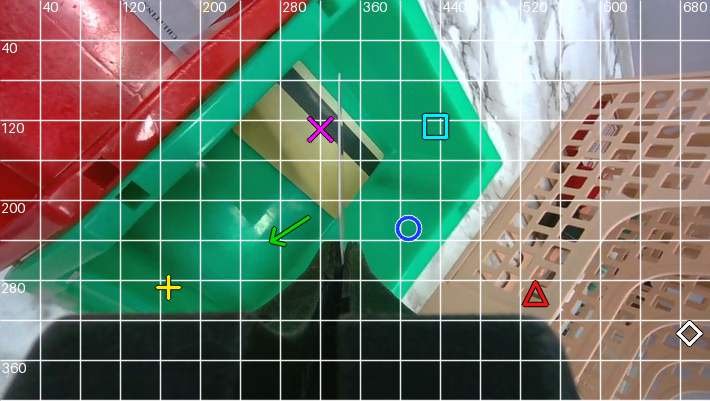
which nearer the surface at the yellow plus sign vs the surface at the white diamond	surface at the yellow plus sign
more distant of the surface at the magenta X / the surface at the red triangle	surface at the red triangle
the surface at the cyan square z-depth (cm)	18.3
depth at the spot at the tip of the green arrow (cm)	21.2
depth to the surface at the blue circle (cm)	18.6
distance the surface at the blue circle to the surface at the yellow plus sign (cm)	12.1
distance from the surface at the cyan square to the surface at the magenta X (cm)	6.7
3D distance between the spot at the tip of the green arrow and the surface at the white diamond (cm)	48.2
